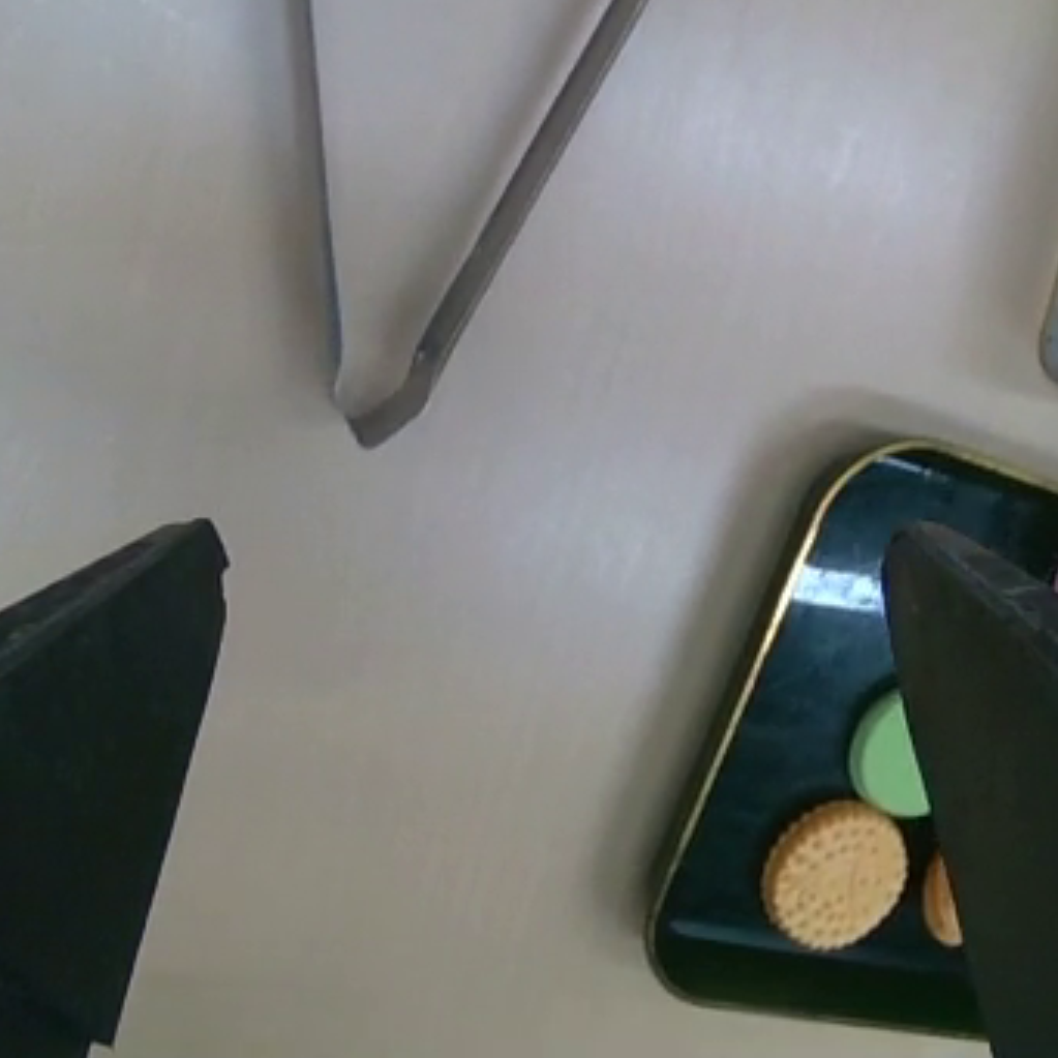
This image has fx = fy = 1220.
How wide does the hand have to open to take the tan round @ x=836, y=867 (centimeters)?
About 4.7 cm across.
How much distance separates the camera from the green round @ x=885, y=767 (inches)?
14.6 in or so.
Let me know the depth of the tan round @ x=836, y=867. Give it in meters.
Close to 0.370 m.
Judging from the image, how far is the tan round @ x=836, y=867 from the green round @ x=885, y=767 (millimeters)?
34 mm or so.
